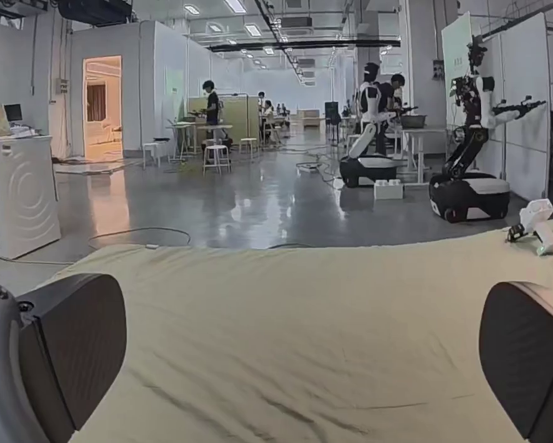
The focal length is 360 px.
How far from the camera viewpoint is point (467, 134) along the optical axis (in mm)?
2671

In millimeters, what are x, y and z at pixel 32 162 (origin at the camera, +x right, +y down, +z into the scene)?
(-1782, -300, 2191)

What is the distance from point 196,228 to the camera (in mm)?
3122

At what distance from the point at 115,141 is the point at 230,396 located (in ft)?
24.14

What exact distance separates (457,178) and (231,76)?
5840 millimetres

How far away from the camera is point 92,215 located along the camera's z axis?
3.38m

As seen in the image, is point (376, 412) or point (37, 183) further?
point (37, 183)

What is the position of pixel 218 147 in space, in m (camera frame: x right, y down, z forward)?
(-1.017, -1.241, 6.005)

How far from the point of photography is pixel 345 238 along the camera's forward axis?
8.928ft

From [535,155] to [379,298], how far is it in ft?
9.08

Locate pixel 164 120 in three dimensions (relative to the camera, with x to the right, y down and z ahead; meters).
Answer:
(-2.302, -1.946, 6.772)

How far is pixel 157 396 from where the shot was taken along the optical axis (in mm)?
607

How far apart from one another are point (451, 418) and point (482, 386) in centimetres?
10.0

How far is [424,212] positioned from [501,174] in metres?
1.17

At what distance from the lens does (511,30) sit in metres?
2.59

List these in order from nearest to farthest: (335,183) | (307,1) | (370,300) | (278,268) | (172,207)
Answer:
1. (370,300)
2. (278,268)
3. (172,207)
4. (335,183)
5. (307,1)

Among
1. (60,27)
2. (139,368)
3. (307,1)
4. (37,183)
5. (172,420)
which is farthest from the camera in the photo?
(307,1)

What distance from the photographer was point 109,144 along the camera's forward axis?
692.3 cm

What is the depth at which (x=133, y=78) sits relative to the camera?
6.41m

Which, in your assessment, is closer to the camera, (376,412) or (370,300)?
(376,412)

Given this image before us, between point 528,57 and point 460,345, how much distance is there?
304.2cm

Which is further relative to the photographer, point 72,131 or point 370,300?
point 72,131

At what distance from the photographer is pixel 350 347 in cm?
74.4
